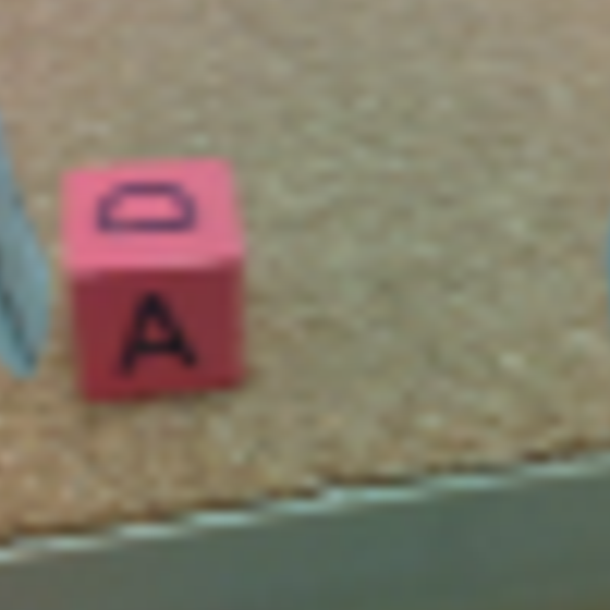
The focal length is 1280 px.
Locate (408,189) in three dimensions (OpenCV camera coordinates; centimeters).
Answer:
(2.7, -3.0, 32.9)

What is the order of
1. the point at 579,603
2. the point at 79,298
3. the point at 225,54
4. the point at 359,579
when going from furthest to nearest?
the point at 225,54
the point at 579,603
the point at 359,579
the point at 79,298

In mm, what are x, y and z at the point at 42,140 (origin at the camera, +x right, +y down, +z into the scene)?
(-68, -43, 339)

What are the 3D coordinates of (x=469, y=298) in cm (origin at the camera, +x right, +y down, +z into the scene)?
(3.9, -0.1, 29.9)

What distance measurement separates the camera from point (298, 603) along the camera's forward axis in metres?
0.28

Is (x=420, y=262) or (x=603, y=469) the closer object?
(x=603, y=469)

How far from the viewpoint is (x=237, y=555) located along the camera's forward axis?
265 mm

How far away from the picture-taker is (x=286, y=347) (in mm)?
286

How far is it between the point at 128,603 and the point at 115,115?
138 mm

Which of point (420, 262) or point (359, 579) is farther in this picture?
point (420, 262)

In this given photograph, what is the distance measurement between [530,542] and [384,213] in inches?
3.53

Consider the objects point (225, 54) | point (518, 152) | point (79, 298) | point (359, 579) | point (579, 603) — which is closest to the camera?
point (79, 298)

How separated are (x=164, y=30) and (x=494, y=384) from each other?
0.537 ft

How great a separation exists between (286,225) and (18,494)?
0.322ft

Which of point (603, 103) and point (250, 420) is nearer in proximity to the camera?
point (250, 420)

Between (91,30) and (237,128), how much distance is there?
64mm

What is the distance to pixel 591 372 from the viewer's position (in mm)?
283

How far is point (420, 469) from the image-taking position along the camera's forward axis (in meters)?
0.26

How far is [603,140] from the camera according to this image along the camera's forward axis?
1.136ft

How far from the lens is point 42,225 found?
1.030 ft

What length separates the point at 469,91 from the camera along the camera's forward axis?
362 mm

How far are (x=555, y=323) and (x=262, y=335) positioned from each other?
6.7 cm

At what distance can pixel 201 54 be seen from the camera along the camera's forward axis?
0.37m
